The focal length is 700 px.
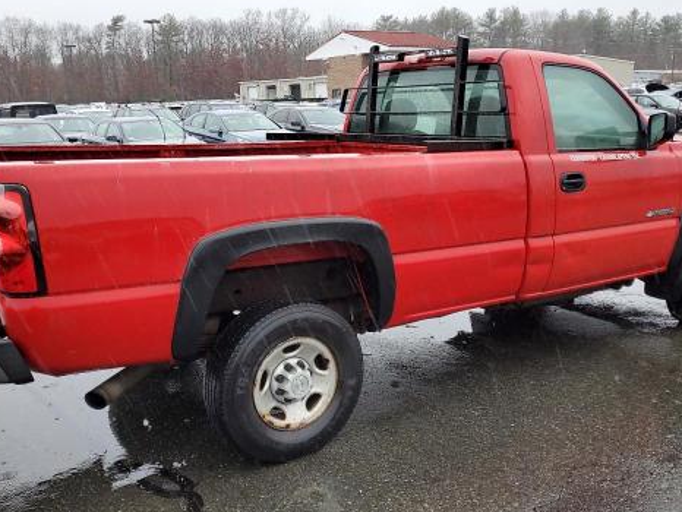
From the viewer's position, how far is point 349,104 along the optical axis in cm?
561

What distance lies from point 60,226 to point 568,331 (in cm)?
404

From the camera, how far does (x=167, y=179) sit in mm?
2879

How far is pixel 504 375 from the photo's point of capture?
4595mm

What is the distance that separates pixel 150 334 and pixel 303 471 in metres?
1.04

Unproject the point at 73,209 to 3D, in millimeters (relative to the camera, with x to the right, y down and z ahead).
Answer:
(-1029, -178, 2711)

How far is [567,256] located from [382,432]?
157 cm

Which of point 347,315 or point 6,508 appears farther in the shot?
point 347,315

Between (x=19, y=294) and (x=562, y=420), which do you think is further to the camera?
(x=562, y=420)

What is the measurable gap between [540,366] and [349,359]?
1.80 meters

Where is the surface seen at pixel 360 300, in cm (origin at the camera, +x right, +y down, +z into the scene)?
(11, 25, 385)

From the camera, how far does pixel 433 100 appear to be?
4.64m

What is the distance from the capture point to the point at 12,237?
8.71ft

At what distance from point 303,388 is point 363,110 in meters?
2.64

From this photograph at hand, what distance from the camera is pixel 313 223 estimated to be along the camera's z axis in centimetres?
322

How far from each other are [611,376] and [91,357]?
3.26 meters

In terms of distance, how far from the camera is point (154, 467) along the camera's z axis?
3469 millimetres

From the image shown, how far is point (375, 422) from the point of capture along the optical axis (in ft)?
12.9

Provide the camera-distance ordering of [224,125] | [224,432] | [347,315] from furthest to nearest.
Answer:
[224,125], [347,315], [224,432]

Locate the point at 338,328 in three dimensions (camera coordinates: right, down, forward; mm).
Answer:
(-10, 360, 3456)

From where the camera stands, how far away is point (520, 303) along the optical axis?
14.0 feet

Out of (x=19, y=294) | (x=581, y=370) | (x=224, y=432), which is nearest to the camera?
(x=19, y=294)
